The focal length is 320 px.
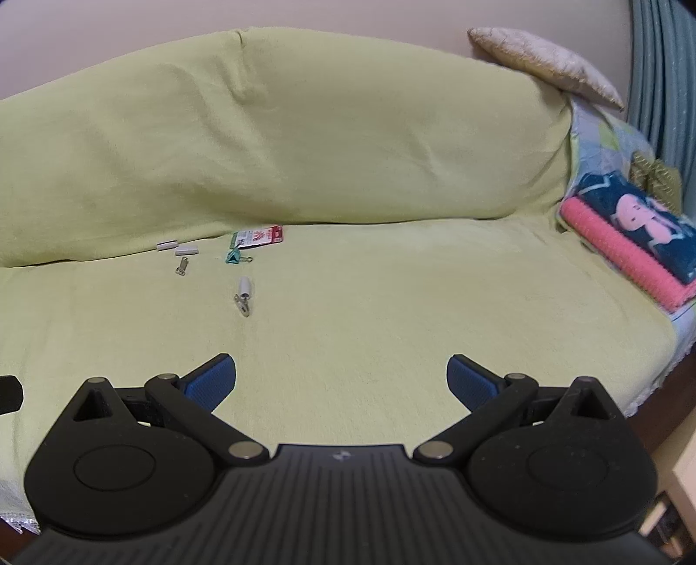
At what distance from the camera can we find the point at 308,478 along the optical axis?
0.050 metres

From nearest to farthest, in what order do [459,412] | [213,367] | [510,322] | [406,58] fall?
[213,367], [459,412], [510,322], [406,58]

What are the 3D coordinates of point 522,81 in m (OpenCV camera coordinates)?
(0.509, -0.547, 0.672)

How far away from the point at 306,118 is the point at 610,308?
2.398ft

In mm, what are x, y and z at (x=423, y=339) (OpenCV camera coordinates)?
(113, 75, 415)

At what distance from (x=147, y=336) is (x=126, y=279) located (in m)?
0.180

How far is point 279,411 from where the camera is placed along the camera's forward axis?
31.5 cm

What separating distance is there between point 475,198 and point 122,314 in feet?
2.643

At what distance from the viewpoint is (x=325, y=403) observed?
0.327 metres

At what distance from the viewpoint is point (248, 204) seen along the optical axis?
0.646 meters

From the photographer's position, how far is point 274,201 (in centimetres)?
65.5

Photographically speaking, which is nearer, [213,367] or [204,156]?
[213,367]

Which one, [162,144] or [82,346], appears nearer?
[82,346]

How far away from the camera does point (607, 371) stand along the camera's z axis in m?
0.353

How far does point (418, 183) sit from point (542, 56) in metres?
0.572

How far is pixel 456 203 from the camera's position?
0.764 meters

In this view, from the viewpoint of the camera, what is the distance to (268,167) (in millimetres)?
622

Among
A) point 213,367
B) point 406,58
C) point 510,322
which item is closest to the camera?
point 213,367

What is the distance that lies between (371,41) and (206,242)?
1.844 feet

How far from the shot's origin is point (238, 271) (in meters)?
0.541

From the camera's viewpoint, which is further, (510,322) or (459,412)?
(510,322)

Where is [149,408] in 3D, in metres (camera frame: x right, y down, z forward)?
(-0.054, 0.037, 0.079)

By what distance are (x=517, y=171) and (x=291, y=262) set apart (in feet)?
2.195
